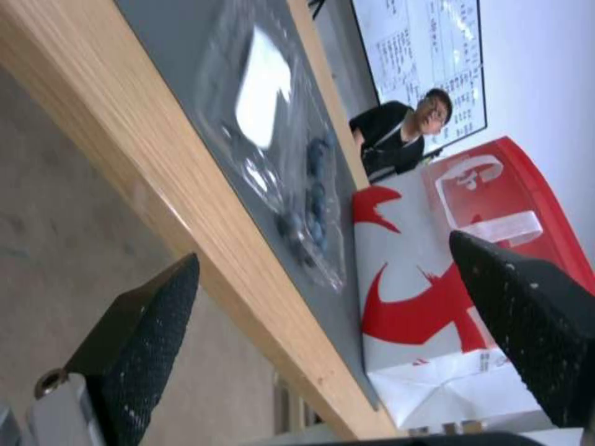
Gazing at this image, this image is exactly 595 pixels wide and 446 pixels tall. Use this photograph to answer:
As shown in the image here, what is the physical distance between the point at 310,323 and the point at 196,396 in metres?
0.99

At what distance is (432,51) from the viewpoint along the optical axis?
2643 millimetres

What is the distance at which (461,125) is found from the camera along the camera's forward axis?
3052mm

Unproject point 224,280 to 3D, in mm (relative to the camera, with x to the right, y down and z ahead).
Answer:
(-48, 27, 198)

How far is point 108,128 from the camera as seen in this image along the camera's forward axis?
5.62 inches

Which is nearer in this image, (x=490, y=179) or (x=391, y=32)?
(x=490, y=179)

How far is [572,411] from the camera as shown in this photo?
0.226 ft

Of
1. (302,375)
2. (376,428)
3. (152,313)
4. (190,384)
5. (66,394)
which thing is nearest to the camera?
(66,394)

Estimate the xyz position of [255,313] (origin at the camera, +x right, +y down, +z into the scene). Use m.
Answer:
(-0.030, 0.047, 0.217)

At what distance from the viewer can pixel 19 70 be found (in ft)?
0.42

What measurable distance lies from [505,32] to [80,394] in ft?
11.08

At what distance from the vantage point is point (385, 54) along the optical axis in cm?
266.4

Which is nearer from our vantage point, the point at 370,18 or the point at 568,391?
the point at 568,391

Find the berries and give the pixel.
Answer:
[313, 211]

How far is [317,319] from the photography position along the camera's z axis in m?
0.32

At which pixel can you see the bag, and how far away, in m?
[427,297], 0.430 m

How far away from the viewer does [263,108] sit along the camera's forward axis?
25.4cm

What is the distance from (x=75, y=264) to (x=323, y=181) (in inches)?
30.66

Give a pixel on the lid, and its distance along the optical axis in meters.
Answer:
(263, 111), 0.252 meters

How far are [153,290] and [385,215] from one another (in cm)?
49.7
